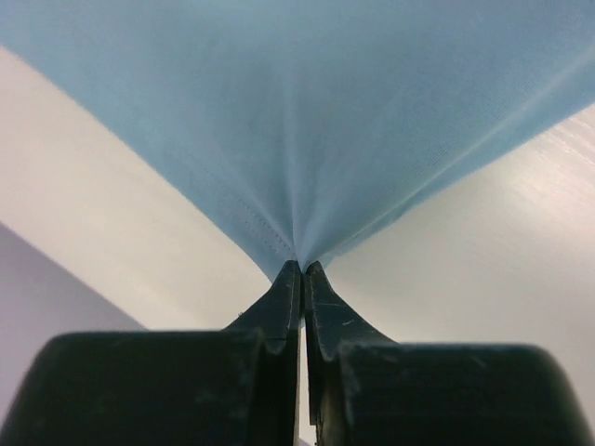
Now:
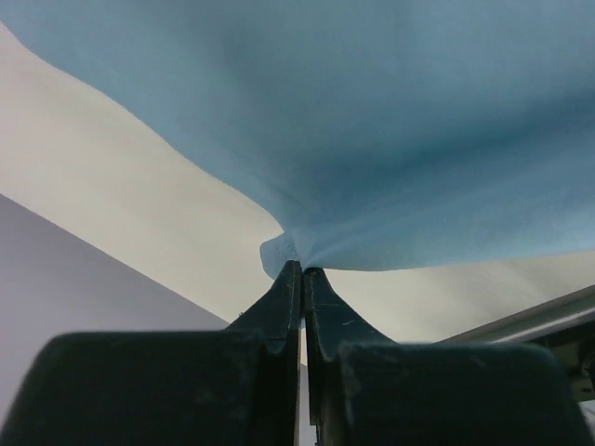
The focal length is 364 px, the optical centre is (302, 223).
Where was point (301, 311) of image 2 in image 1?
on the gripper
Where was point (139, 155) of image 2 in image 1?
hidden
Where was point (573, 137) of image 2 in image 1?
out of view
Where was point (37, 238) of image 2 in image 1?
hidden
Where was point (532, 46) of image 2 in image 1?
out of view
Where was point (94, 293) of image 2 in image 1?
hidden
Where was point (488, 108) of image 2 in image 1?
out of view
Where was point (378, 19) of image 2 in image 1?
out of view
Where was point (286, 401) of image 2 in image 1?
on the gripper
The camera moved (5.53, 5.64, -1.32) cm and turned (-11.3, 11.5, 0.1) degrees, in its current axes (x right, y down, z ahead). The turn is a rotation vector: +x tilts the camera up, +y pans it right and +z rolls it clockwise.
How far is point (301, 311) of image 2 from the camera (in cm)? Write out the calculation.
Match in image 1: it moves with the camera, so can't triangulate
Depth by eye ≈ 9.6 cm
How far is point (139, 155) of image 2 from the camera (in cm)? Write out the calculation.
Match in image 1: hidden, so can't triangulate
Depth by eye ≈ 23.5 cm
